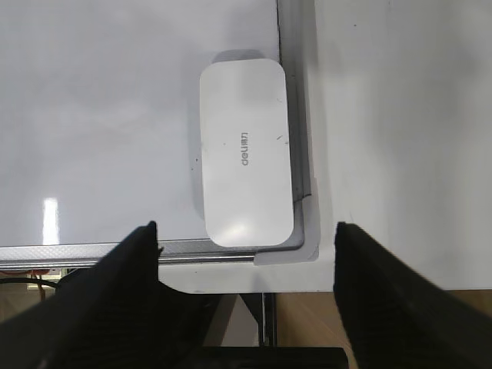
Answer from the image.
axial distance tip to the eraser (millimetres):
139
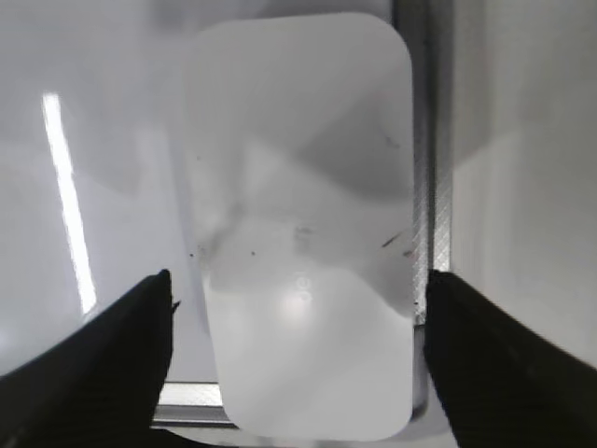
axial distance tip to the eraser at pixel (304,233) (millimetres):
22
